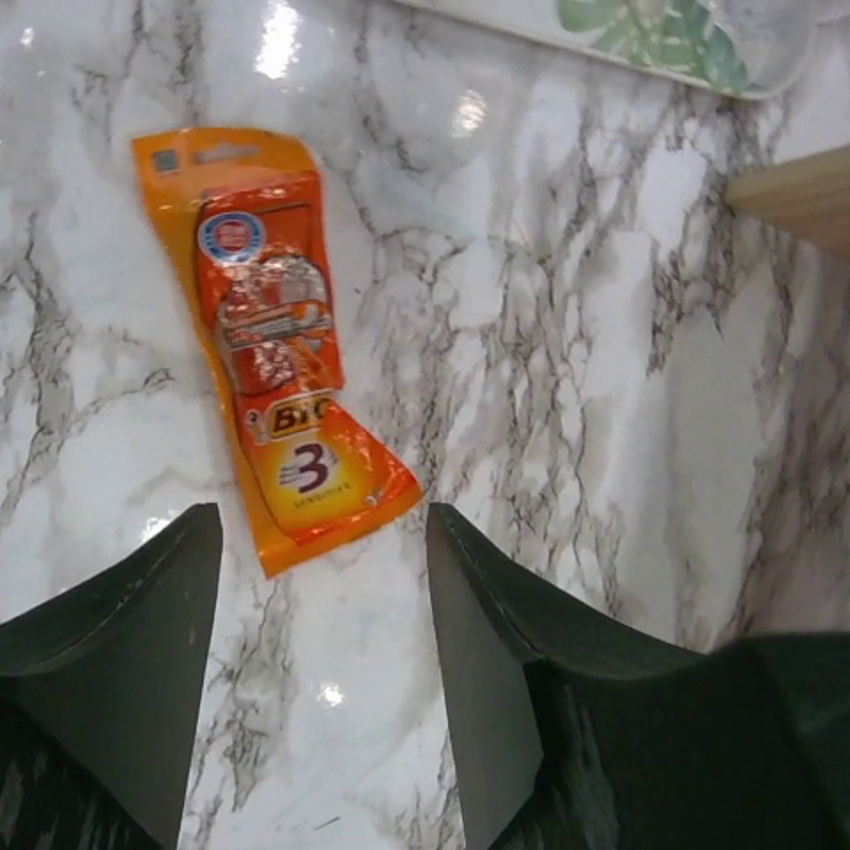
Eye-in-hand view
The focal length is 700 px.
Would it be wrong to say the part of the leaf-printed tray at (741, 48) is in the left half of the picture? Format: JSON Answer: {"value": "yes"}
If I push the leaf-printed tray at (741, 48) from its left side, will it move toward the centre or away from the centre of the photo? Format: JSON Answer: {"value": "away from the centre"}
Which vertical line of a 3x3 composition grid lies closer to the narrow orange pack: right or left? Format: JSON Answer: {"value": "left"}
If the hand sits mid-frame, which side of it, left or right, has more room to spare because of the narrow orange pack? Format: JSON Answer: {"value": "right"}
